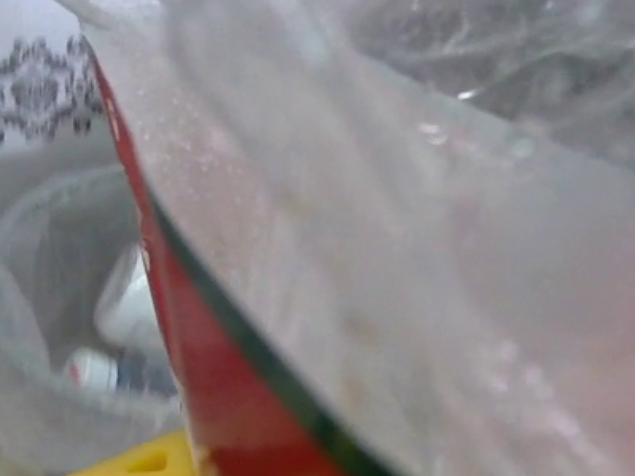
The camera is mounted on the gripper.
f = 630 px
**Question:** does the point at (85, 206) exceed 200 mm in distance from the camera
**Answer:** yep

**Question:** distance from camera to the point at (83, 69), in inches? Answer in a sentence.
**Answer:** The camera is separated from the point at (83, 69) by 17.6 in.

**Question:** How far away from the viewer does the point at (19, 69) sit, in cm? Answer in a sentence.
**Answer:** The estimated depth of the point at (19, 69) from the camera is 42.2 cm.

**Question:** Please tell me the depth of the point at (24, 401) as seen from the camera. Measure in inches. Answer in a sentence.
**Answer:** In this image, the depth of the point at (24, 401) is roughly 12.3 in.

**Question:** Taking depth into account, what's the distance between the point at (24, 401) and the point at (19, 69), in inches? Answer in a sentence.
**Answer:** The real-world distance between the point at (24, 401) and the point at (19, 69) is approximately 9.0 in.

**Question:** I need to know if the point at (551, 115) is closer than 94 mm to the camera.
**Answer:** nope

